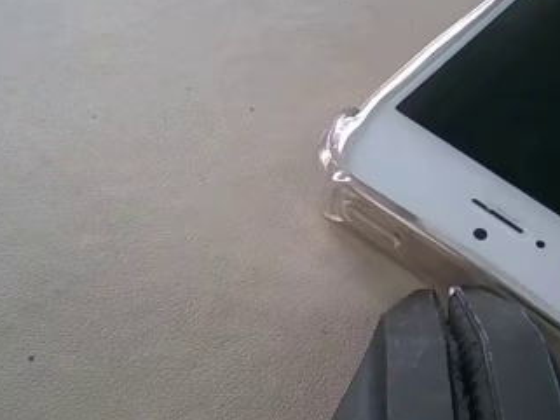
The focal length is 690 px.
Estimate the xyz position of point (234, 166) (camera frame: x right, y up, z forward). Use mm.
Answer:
(-7, 7, 121)

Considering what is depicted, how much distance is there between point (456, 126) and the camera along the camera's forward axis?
0.371 feet

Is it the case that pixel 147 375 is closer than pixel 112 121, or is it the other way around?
pixel 147 375

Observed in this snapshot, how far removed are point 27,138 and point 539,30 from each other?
0.306 feet

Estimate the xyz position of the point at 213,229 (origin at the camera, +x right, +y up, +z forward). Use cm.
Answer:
(-1.0, -0.3, 11.3)

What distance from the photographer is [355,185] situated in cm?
10.5

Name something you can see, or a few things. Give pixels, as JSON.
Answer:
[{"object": "clear plastic phone case", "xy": [344, 183]}]

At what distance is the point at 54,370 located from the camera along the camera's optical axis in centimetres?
9.8

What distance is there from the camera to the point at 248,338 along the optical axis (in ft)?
0.332

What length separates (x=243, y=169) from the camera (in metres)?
0.121

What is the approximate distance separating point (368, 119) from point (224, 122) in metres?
0.028

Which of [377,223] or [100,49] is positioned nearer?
[377,223]

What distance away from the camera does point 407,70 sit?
119mm

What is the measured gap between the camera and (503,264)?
9.9cm

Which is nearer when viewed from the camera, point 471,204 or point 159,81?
point 471,204

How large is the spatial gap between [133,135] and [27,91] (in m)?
0.021

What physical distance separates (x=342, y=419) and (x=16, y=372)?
1.97 inches

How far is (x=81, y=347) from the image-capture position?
100 mm
